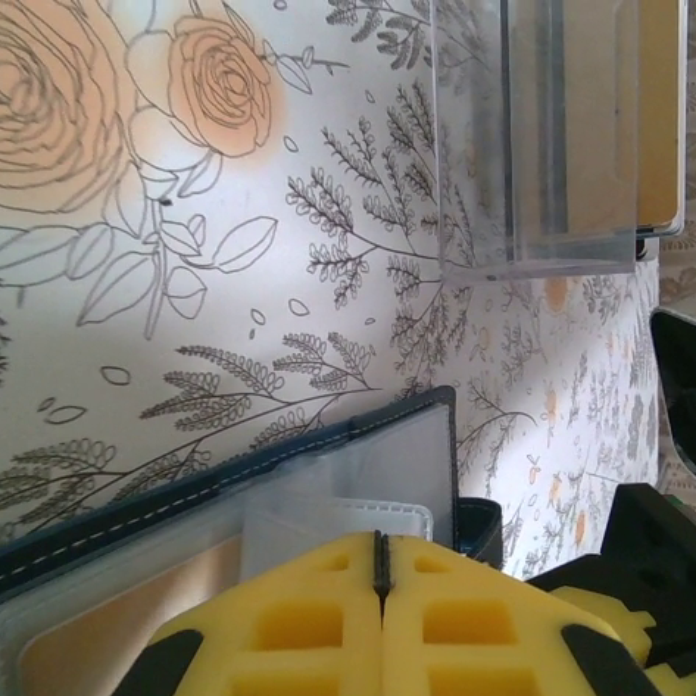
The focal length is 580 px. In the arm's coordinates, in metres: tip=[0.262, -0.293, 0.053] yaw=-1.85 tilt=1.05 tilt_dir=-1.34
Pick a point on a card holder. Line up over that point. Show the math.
Card holder: pixel (115, 527)
Going straight down, the gripper lands at: (248, 533)
Gap right in the picture ≈ -0.023 m
Gap up in the picture ≈ 0.006 m
Picture right, in the arm's axes = (cos(yaw), sin(yaw)) = (cos(-1.85), sin(-1.85)) = (-0.276, -0.961)
Picture up, in the arm's axes = (-sin(yaw), cos(yaw)) = (0.961, -0.276)
Move = gap right * picture right + gap up * picture up = -0.023 * (-0.276, -0.961) + 0.006 * (0.961, -0.276) = (0.012, 0.020) m
New position = tip + move = (0.262, -0.293) + (0.012, 0.020) = (0.274, -0.273) m
Length of the move = sqrt(0.012^2 + 0.020^2) = 0.023 m
Lined up to begin with (within 0.02 m)? 0.023 >= 0.02, so no
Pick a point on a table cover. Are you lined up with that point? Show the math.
Table cover: pixel (71, 324)
Going straight down, the gripper lands at: (248, 533)
Gap right in the picture ≈ -0.030 m
Gap up in the picture ≈ 0.039 m
Picture right, in the arm's axes = (cos(yaw), sin(yaw)) = (cos(-1.85), sin(-1.85)) = (-0.276, -0.961)
Picture up, in the arm's axes = (-sin(yaw), cos(yaw)) = (0.961, -0.276)
Move = gap right * picture right + gap up * picture up = -0.030 * (-0.276, -0.961) + 0.039 * (0.961, -0.276) = (0.046, 0.018) m
New position = tip + move = (0.262, -0.293) + (0.046, 0.018) = (0.308, -0.275) m
Length of the move = sqrt(0.046^2 + 0.018^2) = 0.049 m
Lined up (within 0.02 m)? 0.049 >= 0.02, so no
